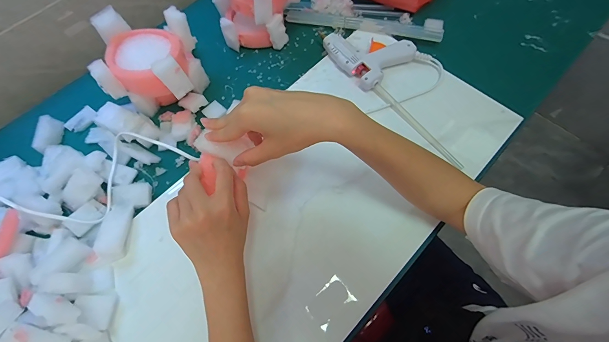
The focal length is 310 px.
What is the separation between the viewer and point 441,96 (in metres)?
0.467

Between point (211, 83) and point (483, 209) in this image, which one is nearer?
point (483, 209)

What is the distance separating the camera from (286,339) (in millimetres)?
352

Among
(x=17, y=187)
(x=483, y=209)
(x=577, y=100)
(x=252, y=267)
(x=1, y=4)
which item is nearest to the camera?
(x=483, y=209)

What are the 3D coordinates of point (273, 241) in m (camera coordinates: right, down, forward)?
(-0.039, 0.091, 0.394)

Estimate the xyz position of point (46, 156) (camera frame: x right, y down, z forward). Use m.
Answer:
(-0.375, -0.021, 0.449)

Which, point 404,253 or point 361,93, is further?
point 361,93

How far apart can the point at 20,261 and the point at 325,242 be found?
373 mm

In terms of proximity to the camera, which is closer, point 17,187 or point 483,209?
point 483,209

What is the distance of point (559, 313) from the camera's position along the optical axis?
24.0cm

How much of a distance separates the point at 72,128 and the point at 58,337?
12.12 inches

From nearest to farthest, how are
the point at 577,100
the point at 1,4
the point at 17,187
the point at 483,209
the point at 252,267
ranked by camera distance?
1. the point at 483,209
2. the point at 252,267
3. the point at 17,187
4. the point at 1,4
5. the point at 577,100

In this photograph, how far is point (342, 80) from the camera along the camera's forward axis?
1.629 ft

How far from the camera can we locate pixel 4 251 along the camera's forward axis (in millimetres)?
384

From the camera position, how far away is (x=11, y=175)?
1.416 ft

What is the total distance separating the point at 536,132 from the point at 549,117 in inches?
2.89

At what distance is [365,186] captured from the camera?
16.56 inches

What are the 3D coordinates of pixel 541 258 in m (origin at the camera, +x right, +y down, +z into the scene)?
(0.193, 0.072, 0.251)

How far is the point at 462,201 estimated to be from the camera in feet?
1.071

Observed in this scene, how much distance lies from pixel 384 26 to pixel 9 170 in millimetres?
612

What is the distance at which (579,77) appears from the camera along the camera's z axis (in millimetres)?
1059

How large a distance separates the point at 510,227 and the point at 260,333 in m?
0.282

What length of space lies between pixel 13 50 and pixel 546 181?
1626mm
